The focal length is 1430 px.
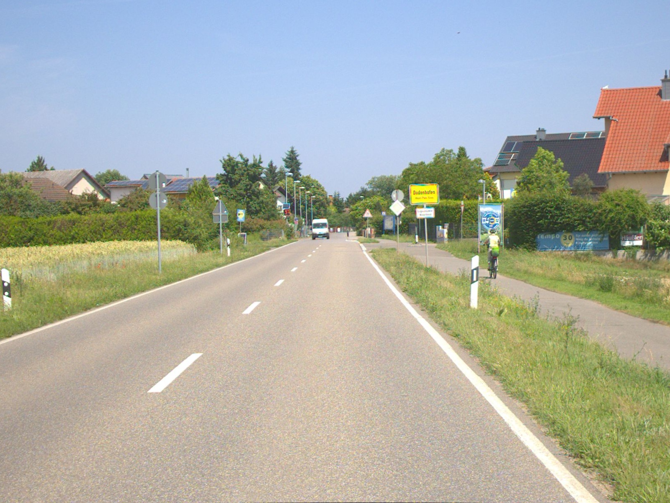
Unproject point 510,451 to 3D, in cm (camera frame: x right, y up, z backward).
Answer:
(117, -132, -954)

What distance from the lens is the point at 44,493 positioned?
8.09m

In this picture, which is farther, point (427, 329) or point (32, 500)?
point (427, 329)

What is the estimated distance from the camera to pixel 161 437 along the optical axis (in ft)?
33.9

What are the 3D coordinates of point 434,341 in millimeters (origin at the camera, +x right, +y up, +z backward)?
(1300, -1165, -18644)

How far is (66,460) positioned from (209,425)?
165cm

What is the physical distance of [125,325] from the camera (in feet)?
74.0

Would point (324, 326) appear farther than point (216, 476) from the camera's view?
Yes

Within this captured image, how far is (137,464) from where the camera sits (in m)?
9.17

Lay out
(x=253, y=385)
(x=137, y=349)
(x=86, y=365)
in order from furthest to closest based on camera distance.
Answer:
1. (x=137, y=349)
2. (x=86, y=365)
3. (x=253, y=385)

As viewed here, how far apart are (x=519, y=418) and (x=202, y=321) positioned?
12.3 m

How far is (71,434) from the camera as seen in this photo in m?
10.5

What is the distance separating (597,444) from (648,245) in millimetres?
66105

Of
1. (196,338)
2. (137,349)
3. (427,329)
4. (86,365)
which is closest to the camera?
(86,365)

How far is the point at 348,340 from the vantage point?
18.8m

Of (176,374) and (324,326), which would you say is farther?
(324,326)

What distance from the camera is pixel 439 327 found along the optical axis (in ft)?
69.3

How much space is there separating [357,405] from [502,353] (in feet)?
12.0

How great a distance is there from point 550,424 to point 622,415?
53 cm

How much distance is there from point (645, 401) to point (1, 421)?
17.0 feet

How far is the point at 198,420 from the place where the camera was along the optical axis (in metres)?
11.3

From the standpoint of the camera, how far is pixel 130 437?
10321 millimetres

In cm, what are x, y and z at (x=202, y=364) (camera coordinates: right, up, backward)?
(-144, -122, -1569)
